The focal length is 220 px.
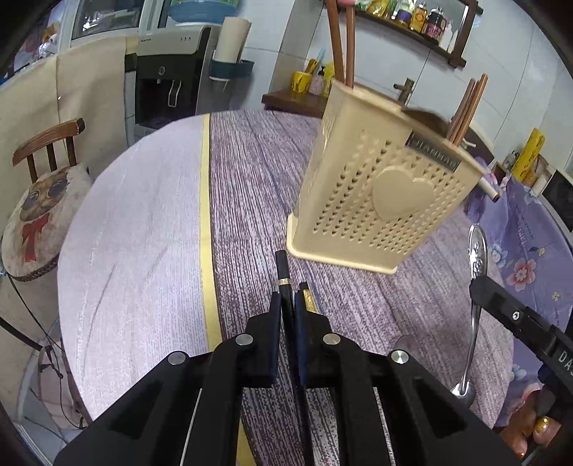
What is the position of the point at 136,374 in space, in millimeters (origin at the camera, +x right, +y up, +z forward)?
(-103, -92, 103)

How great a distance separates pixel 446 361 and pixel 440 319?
2.10 inches

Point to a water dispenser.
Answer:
(168, 75)

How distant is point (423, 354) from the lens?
16.6 centimetres

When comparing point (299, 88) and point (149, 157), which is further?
point (299, 88)

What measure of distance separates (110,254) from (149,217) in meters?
0.057

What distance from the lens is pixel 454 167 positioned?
12.1cm

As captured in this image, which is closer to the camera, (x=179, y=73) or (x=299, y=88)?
(x=179, y=73)

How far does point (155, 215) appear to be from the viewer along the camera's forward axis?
0.642ft

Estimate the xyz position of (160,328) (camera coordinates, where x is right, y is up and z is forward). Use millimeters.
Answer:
(-92, -64, 131)

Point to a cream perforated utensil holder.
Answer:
(380, 194)

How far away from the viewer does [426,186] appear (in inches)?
5.44

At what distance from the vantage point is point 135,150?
0.261m

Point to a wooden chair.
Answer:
(39,201)

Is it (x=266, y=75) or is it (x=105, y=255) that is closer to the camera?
(x=105, y=255)

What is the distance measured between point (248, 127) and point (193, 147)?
5.70 inches

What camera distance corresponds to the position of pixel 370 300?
197mm

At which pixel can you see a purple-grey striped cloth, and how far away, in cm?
(251, 201), 24.7 cm

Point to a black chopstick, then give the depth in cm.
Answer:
(283,272), 13.2 cm

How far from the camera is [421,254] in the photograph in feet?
0.878

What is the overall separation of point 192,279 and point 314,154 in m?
0.143

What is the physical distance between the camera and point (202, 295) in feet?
0.521
